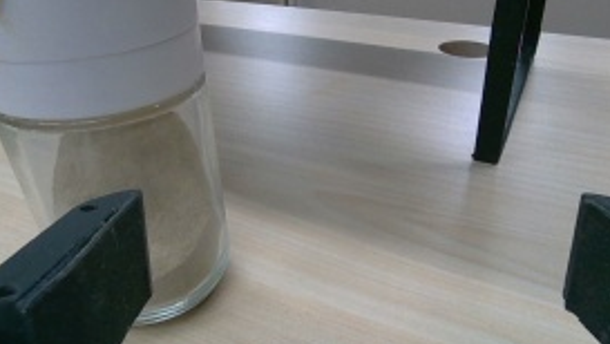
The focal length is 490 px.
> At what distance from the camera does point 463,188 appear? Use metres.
0.251m
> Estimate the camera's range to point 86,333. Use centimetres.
7.2cm
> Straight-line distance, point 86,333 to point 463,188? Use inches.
8.4in
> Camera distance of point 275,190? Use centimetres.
25.0cm
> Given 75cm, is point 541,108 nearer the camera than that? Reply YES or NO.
YES
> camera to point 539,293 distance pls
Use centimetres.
18.6cm
